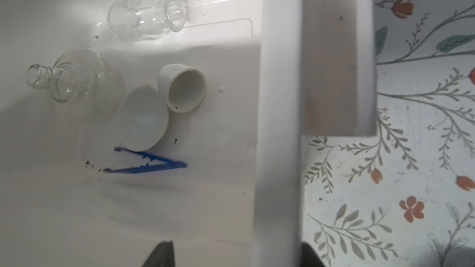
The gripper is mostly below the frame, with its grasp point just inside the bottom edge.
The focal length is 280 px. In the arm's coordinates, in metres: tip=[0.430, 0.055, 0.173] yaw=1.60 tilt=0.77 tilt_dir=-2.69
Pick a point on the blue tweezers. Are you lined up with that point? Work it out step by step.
Blue tweezers: at (166, 165)
Spot straight below the gripper: (301, 202)
Error right in the picture ≈ -0.139 m
Error up in the picture ≈ 0.031 m
Picture right, in the arm's axes = (cos(yaw), sin(yaw)) = (cos(1.60), sin(1.60)) = (-0.029, 1.000)
Picture up, in the arm's axes = (-sin(yaw), cos(yaw)) = (-1.000, -0.029)
Move = error right × picture right + error up × picture up = -0.139 × (-0.029, 1.000) + 0.031 × (-1.000, -0.029) = (-0.027, -0.140) m
Target = tip + move = (0.430, 0.055) + (-0.027, -0.140) = (0.403, -0.085) m
Length of the move = √((-0.027)² + (-0.140)²) = 0.143 m
Lined up (within 0.02 m)? 0.143 ≥ 0.02, so no
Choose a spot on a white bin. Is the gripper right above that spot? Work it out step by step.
White bin: at (277, 31)
Spot straight below the gripper: (301, 202)
Error right in the picture ≈ 0.023 m (measured parallel to the ground, though from here the point appears left of the landing spot)
Error up in the picture ≈ 0.066 m
Picture right, in the arm's axes = (cos(yaw), sin(yaw)) = (cos(1.60), sin(1.60)) = (-0.029, 1.000)
Picture up, in the arm's axes = (-sin(yaw), cos(yaw)) = (-1.000, -0.029)
Move = error right × picture right + error up × picture up = 0.023 × (-0.029, 1.000) + 0.066 × (-1.000, -0.029) = (-0.067, 0.021) m
Target = tip + move = (0.430, 0.055) + (-0.067, 0.021) = (0.363, 0.076) m
Length of the move = √((-0.067)² + 0.021²) = 0.070 m
Lined up (within 0.02 m)? 0.070 ≥ 0.02, so no
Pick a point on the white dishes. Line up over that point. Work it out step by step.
White dishes: at (142, 120)
Spot straight below the gripper: (301, 202)
Error right in the picture ≈ -0.156 m
Error up in the picture ≈ 0.074 m
Picture right, in the arm's axes = (cos(yaw), sin(yaw)) = (cos(1.60), sin(1.60)) = (-0.029, 1.000)
Picture up, in the arm's axes = (-sin(yaw), cos(yaw)) = (-1.000, -0.029)
Move = error right × picture right + error up × picture up = -0.156 × (-0.029, 1.000) + 0.074 × (-1.000, -0.029) = (-0.069, -0.158) m
Target = tip + move = (0.430, 0.055) + (-0.069, -0.158) = (0.361, -0.103) m
Length of the move = √((-0.069)² + (-0.158)²) = 0.172 m
Lined up already (within 0.02 m)? 0.172 ≥ 0.02, so no
